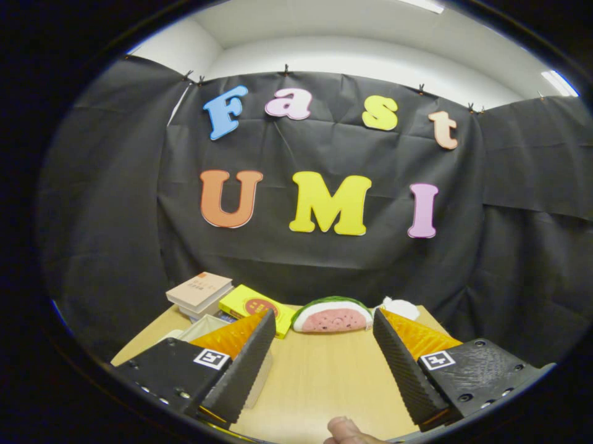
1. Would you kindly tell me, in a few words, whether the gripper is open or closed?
It is open.
2. Say which is more distant from the camera: the spot at (466, 221) or the point at pixel (203, 328).
The spot at (466, 221) is more distant.
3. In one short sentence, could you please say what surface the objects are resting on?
The objects are on a light wood-coloured tabletop.
4. Guess how far the spot at (288, 365) is from the lens.
16.7in from the camera.
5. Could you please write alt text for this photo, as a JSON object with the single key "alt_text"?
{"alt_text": "Fisheye view past two gripper fingers toward a watermelon-slice-shaped object and a yellow box, with colourful letters spelling 'Fast UMI' on a black curtain behind."}
